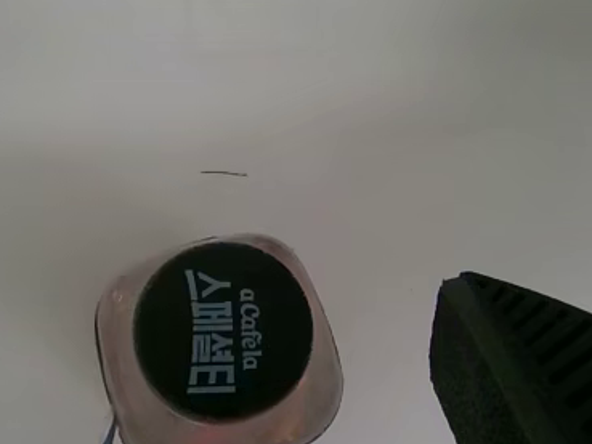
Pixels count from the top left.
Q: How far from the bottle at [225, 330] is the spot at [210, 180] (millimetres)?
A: ~191 mm
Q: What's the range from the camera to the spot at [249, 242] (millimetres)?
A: The depth is 311 mm.
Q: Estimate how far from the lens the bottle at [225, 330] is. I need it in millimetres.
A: That's 133 mm.
